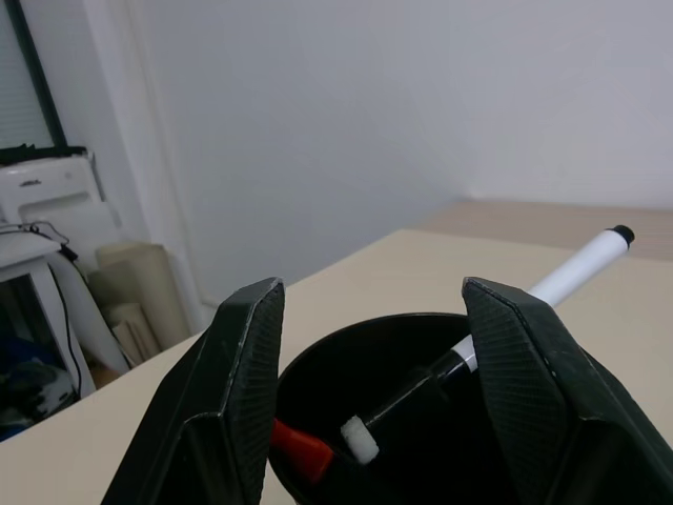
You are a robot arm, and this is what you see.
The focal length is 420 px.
The depth of the surface at [54, 345] is 98 centimetres.
In this image, the depth of the surface at [136, 205] is roughly 120 centimetres.
Between the surface at [95, 42] and the surface at [563, 332], the more distant from the lens is the surface at [95, 42].
The camera is separated from the surface at [495, 403] by 8 centimetres.
In this image, the depth of the surface at [189, 287] is roughly 133 centimetres.
From the look of it, the surface at [119, 352] is 114 centimetres from the camera.
distance from the surface at [54, 345] to the surface at [119, 352] is roughly 18 centimetres
